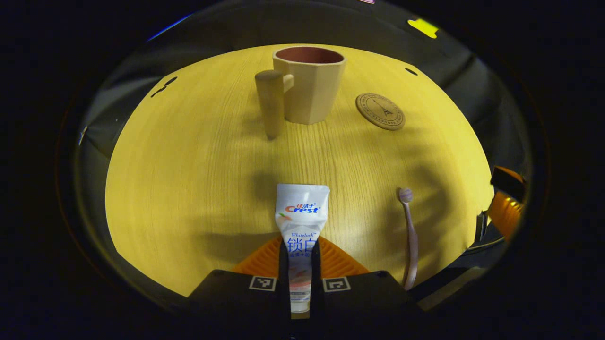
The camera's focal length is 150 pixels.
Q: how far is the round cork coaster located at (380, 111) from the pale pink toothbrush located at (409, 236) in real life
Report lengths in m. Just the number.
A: 0.23
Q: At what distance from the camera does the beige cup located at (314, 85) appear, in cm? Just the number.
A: 12
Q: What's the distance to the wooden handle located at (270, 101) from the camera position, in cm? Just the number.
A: 11
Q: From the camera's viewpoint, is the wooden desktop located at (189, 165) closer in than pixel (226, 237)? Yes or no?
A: no
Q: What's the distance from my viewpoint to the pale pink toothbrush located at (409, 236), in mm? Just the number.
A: 151
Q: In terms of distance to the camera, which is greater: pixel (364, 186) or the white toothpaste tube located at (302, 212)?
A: pixel (364, 186)
